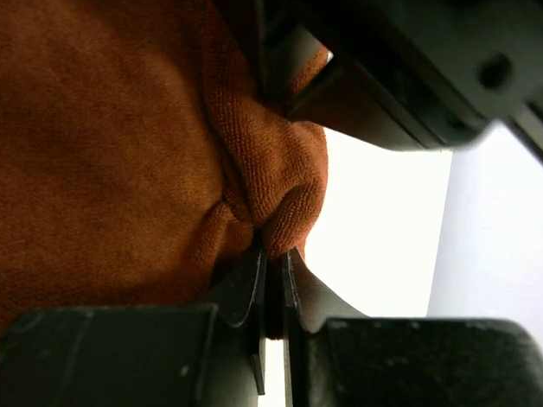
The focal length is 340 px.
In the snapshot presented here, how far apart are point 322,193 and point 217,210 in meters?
0.043

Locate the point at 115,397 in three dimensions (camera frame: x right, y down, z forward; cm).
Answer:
(-1.4, 1.7, 2.9)

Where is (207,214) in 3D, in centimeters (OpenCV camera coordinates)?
(-2.5, 0.4, 13.2)

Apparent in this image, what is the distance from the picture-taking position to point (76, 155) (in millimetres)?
96

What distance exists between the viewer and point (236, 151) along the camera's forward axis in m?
0.128

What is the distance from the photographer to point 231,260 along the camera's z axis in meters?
0.139

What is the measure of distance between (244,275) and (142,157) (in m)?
0.049

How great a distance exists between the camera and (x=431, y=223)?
0.468 m

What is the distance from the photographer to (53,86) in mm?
89

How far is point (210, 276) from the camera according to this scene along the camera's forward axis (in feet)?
0.428

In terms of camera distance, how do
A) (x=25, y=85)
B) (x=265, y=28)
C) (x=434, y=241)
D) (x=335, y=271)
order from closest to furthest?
(x=265, y=28), (x=25, y=85), (x=335, y=271), (x=434, y=241)

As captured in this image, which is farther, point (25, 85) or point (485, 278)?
point (485, 278)

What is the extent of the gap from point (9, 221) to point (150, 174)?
0.039m

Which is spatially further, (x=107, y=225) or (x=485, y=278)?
(x=485, y=278)

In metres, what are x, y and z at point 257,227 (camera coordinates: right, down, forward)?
(-0.006, 0.010, 0.137)

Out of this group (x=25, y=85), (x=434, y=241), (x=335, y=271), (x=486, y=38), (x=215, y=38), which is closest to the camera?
(x=486, y=38)

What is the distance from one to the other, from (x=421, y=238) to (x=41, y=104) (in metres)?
0.430

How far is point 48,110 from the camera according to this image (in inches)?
3.51

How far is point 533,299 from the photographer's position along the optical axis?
0.482 meters

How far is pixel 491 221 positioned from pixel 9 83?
0.613 metres

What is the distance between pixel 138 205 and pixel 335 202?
14.6 centimetres

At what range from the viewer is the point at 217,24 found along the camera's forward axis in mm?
121

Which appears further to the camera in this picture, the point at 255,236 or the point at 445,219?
the point at 445,219
